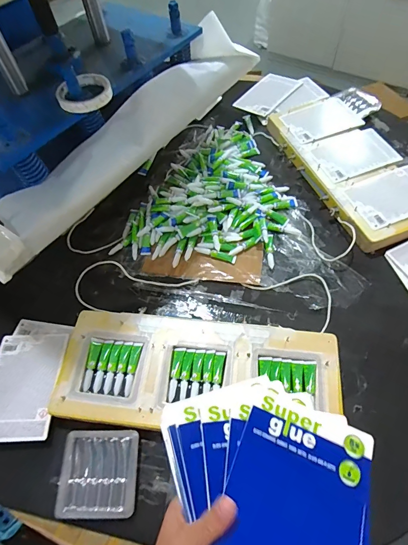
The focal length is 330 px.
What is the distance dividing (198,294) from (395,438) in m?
0.373

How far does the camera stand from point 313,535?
10.64 inches

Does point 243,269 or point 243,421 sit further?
point 243,269

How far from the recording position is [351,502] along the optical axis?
0.931 ft

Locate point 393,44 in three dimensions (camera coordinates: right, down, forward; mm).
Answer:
(1128, -1355, 1974)

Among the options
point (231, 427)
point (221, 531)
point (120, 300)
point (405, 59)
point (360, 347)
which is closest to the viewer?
point (221, 531)

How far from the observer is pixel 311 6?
2.122m

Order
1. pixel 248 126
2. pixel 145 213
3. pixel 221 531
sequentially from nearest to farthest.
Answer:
pixel 221 531 < pixel 145 213 < pixel 248 126

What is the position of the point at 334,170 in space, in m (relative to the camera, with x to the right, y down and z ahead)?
(0.277, -0.216, 0.702)

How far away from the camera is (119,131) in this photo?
23.01 inches

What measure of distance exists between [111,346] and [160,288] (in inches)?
5.66

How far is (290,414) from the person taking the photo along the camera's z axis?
12.53 inches

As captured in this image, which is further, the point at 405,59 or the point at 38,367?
the point at 405,59

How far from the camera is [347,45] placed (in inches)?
84.56

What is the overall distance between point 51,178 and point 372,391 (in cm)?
62.4

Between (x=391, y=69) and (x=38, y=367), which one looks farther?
(x=391, y=69)

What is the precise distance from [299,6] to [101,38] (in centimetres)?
213.5

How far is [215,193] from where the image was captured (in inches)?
27.32

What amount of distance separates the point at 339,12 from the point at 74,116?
2.309 m

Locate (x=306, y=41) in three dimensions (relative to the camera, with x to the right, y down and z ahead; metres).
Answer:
(0.708, -1.598, 2.292)

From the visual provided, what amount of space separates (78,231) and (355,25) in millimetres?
2323

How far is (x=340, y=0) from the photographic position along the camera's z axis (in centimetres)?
202.2

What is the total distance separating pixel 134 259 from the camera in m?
0.659
